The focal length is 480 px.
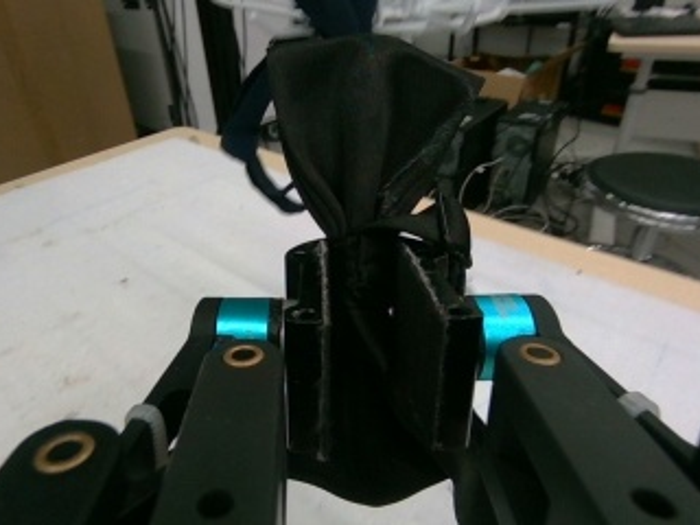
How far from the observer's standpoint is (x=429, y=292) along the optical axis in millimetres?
84

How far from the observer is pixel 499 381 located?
7.3 cm

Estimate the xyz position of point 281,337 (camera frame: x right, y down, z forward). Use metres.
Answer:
(-0.012, 0.013, 0.081)

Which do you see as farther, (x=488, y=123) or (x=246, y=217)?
(x=488, y=123)

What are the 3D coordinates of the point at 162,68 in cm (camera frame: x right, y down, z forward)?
(-87.5, -90.5, 214.9)

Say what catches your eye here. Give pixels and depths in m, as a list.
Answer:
- cloth [364, 121]: 0.106 m

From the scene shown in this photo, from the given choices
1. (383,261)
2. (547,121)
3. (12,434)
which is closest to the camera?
(383,261)

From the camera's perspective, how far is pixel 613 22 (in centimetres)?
135.6

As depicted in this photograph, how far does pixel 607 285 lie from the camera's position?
0.39 meters

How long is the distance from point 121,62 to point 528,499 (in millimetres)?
2695

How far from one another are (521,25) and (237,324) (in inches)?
122.55

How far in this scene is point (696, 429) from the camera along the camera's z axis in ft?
0.91

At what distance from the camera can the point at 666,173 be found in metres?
1.09

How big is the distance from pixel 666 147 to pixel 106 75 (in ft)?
6.89

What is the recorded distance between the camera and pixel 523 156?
1.73 meters

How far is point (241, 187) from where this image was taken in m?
0.55

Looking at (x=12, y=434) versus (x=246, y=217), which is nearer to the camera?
(x=12, y=434)

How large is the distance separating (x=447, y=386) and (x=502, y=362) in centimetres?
1.2
